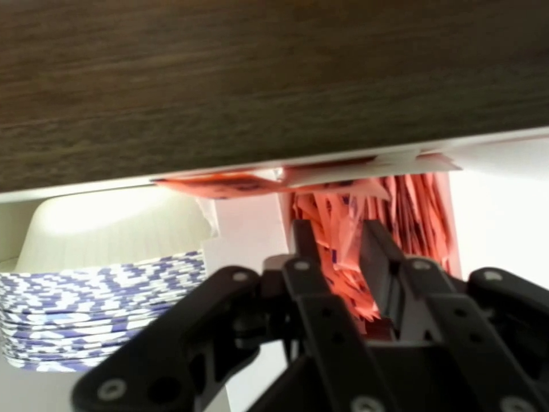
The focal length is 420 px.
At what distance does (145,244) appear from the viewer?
0.18 metres

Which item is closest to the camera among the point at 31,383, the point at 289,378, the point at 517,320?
the point at 289,378

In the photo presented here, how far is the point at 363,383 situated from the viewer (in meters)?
0.07

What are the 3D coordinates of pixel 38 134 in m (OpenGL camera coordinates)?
(-0.070, 0.021, -0.122)

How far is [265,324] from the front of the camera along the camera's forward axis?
120mm

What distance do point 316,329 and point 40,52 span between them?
0.11m

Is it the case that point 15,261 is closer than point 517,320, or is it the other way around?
point 517,320

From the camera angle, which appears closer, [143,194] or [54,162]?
[54,162]

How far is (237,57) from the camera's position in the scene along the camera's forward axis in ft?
0.40

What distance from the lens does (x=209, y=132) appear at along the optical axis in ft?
0.40

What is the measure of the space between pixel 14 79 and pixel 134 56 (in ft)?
0.12

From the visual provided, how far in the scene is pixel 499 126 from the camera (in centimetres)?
12.4

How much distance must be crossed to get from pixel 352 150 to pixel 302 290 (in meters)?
0.04

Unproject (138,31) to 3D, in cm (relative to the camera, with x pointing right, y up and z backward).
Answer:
(-4.0, 5.1, -12.2)

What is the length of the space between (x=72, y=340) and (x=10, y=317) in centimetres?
3.6

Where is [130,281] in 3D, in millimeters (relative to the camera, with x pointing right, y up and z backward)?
(-59, -31, -168)

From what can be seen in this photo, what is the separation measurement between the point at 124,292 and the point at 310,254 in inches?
3.14

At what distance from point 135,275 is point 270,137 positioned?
0.09 metres

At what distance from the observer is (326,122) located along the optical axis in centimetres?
12.2

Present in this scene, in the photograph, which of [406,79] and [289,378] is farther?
[406,79]

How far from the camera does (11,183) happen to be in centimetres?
12.2

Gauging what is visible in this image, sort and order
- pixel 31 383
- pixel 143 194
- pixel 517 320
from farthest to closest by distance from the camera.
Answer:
pixel 31 383 → pixel 143 194 → pixel 517 320

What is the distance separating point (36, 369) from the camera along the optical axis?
17.5 centimetres
